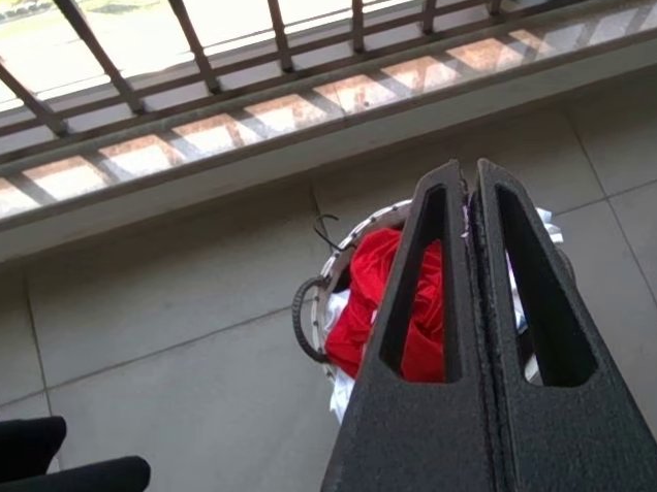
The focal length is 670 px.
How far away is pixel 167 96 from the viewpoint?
1193 mm

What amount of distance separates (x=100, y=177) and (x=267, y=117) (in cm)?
30.5

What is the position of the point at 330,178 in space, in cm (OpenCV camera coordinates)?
(0.5, -14.7, 145.4)

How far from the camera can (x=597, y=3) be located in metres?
1.269

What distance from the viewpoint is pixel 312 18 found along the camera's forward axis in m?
1.169

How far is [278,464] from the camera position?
1362 millimetres

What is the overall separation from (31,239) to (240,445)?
21.65 inches

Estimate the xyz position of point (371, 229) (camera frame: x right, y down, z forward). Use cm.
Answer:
(7.0, -2.9, 108.8)

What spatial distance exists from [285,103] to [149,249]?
42.9 cm

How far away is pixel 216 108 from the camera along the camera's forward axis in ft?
4.014

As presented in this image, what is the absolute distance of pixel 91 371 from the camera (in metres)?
1.389

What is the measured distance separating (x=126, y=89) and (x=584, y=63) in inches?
34.75

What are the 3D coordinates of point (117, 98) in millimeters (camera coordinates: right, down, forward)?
(-348, -248, 1152)

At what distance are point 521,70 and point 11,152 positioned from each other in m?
0.920

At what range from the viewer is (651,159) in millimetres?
1442

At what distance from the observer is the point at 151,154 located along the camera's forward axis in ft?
4.007

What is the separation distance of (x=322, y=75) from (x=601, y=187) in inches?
26.36

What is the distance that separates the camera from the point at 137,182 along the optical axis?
121.8 centimetres
